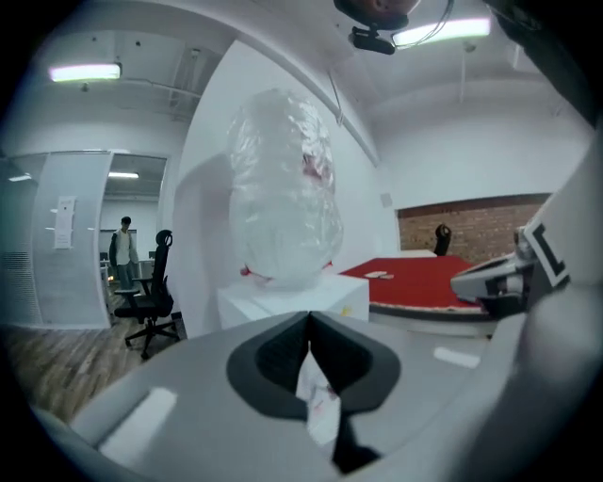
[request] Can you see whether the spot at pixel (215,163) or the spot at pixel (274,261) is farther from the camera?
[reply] The spot at pixel (215,163).
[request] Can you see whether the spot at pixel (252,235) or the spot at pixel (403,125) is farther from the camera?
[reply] The spot at pixel (403,125).
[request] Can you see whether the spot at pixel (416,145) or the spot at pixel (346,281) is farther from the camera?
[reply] The spot at pixel (416,145).
